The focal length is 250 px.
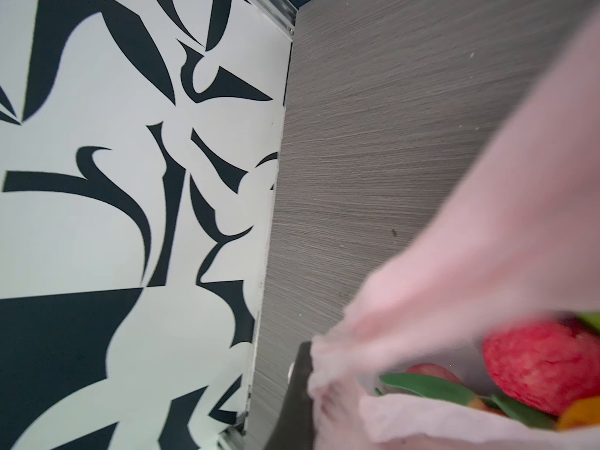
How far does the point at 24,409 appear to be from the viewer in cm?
31.3

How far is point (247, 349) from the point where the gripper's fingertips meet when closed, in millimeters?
450

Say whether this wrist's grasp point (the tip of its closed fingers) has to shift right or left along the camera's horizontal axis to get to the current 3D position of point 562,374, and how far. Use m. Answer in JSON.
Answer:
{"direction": "right", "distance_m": 0.165}

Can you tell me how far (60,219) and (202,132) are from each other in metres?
0.212

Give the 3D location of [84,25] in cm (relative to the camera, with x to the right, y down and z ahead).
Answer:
(-26.4, -22.9, 31.3)

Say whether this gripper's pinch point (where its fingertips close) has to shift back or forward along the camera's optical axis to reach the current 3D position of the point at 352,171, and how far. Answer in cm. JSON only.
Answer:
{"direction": "forward", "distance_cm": 22.3}

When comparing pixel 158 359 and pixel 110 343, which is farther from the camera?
pixel 158 359

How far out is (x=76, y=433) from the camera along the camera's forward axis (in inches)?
13.65

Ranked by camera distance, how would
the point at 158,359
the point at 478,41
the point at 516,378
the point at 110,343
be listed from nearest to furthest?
the point at 516,378 < the point at 478,41 < the point at 110,343 < the point at 158,359

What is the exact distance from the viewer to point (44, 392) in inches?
12.72

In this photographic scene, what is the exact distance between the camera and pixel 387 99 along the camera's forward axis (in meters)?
0.296

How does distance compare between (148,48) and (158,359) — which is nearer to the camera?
(148,48)

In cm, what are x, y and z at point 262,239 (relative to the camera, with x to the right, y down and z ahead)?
(-7.0, 2.5, 49.4)

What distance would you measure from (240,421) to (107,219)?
41.5 cm

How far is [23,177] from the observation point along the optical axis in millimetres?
293

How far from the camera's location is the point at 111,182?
1.128 feet

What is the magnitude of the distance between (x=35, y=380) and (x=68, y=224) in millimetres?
175

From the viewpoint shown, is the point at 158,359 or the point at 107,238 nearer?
the point at 107,238

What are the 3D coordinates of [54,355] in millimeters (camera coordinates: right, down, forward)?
(-299, 149, 325)

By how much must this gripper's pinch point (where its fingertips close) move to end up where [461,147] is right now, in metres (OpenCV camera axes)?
(0.156, -0.120, 0.143)

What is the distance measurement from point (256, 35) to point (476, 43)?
1.214 ft

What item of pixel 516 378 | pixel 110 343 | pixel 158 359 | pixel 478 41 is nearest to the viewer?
pixel 516 378

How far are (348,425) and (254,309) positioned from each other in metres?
0.453

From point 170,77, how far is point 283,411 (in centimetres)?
44.3

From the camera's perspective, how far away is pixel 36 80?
293 mm

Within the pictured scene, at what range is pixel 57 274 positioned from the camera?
0.318 metres

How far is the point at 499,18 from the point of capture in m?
0.227
